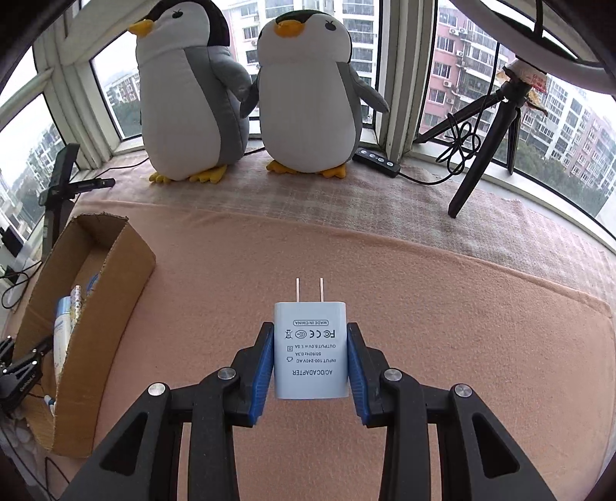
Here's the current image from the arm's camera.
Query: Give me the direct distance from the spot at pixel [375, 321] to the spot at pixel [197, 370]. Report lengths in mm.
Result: 153 mm
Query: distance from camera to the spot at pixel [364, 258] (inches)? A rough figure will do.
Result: 9 in
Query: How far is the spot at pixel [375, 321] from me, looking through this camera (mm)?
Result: 185 mm
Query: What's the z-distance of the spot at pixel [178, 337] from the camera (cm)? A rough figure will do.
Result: 18 cm
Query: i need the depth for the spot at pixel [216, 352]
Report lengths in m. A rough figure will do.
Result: 0.18 m
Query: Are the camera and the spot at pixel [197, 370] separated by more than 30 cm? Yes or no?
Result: No
